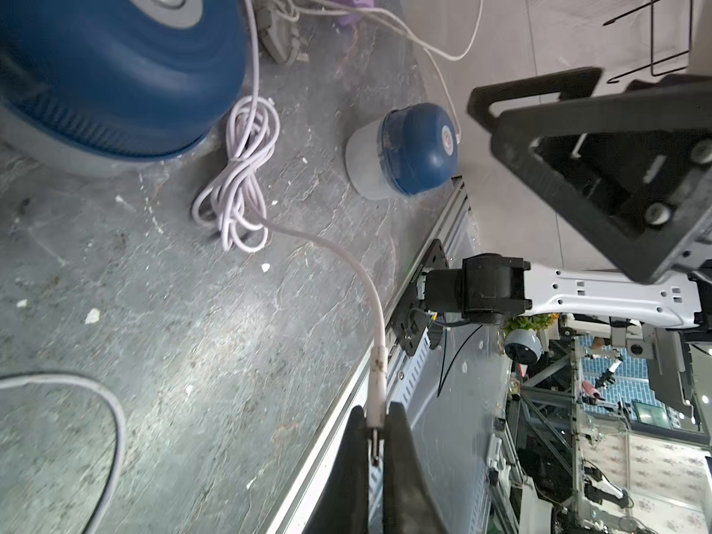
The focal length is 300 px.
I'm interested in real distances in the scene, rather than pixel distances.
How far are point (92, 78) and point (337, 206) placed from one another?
9.58 inches

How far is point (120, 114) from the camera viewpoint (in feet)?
0.365

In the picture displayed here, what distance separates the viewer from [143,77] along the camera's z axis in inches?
4.11

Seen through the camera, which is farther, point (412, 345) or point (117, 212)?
point (412, 345)

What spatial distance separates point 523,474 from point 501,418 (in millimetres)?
247

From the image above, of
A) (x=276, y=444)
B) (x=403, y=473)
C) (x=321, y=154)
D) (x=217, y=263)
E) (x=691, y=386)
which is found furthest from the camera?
(x=691, y=386)

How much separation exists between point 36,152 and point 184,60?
0.352 ft

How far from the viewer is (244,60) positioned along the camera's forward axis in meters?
0.135

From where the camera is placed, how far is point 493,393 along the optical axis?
0.737 m

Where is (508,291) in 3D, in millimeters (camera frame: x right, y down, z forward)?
(189, 28, 357)

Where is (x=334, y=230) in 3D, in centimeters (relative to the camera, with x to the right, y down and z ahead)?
(-2.2, -3.8, 32.9)

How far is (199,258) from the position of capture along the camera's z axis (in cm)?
22.1

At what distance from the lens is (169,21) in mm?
106

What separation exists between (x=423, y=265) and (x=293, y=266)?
0.815 ft

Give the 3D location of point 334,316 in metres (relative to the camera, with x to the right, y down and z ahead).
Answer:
(-0.022, 0.048, 0.323)

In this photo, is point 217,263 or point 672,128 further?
point 217,263

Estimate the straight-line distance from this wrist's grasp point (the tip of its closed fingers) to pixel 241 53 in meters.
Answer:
0.150

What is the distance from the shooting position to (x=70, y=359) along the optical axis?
170mm

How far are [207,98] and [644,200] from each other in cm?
16.5

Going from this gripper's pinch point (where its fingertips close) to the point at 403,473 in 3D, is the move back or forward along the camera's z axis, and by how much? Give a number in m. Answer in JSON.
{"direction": "back", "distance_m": 0.030}

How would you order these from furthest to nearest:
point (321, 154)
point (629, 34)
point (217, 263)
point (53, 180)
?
point (629, 34) > point (321, 154) > point (217, 263) > point (53, 180)

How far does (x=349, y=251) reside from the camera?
1.139ft

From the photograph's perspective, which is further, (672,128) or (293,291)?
(293,291)

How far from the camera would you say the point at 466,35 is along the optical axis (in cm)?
51.1

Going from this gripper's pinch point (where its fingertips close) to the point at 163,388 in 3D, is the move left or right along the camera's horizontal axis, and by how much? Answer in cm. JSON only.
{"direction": "left", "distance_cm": 12.8}

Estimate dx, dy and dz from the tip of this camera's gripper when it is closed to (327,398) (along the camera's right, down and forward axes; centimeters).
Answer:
(-3.5, 7.7, 21.3)

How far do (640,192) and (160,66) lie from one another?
0.171 meters
